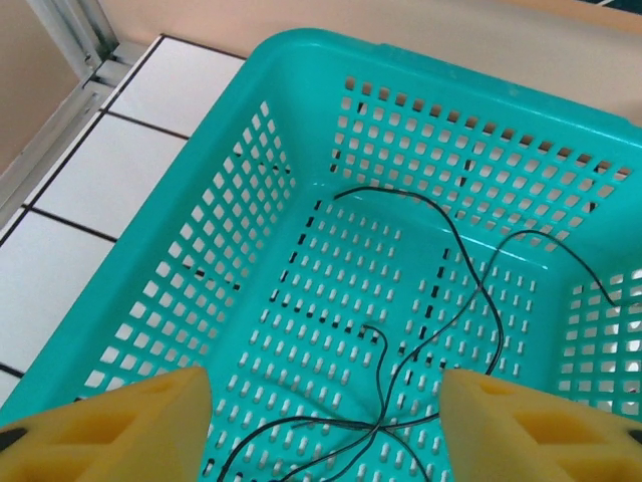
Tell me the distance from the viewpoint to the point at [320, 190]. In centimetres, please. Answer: 29.7
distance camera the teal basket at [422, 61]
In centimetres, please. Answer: 21.8
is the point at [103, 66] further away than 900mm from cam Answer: no
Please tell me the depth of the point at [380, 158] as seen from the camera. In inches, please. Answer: 10.8
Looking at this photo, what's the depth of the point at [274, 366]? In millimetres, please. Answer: 247
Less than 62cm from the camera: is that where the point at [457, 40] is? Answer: yes
